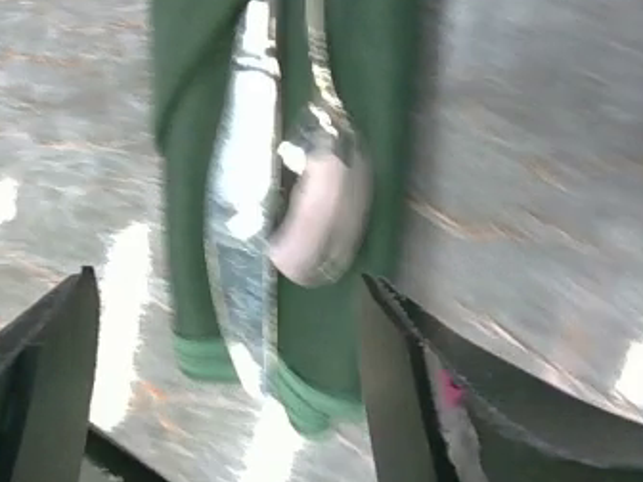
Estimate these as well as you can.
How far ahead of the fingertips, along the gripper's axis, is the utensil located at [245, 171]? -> Approx. 2.5in
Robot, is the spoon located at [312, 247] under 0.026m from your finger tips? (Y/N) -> N
